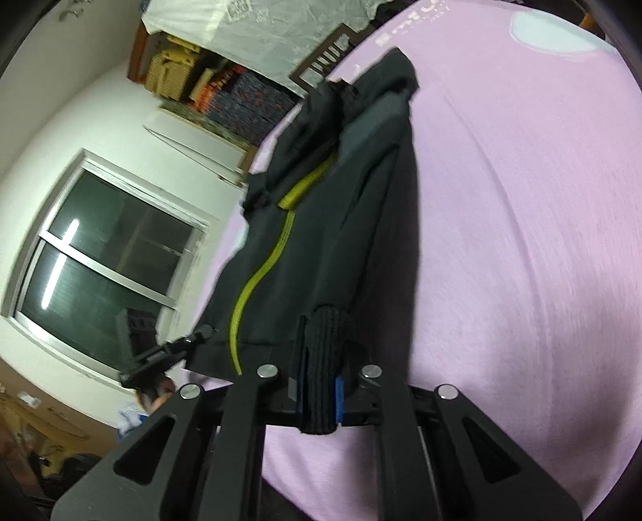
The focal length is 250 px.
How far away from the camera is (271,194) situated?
12.35 inches

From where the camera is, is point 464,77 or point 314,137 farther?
point 314,137

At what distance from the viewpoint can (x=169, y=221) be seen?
4.493 feet

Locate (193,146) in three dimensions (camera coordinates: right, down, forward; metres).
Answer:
(-0.838, -0.797, 1.380)

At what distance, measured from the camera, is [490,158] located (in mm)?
109

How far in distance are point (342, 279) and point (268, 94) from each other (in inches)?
63.35

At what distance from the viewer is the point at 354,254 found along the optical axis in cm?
12.6

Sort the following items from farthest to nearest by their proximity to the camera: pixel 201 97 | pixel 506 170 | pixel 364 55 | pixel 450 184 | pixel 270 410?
pixel 201 97, pixel 364 55, pixel 450 184, pixel 506 170, pixel 270 410

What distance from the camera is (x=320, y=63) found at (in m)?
0.82

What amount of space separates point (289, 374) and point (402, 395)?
1.54 inches

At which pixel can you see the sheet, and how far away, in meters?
(521,239), 0.083 meters

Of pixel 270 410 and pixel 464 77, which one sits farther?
pixel 464 77

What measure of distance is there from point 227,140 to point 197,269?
95.3 cm

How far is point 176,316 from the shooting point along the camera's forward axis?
126.5cm

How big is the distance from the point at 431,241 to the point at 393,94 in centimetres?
19.3

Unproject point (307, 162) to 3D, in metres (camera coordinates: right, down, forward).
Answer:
(-0.012, -0.117, 0.270)

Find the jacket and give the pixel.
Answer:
[321,239]

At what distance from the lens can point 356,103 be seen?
0.886 feet

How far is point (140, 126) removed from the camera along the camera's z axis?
1.18 metres
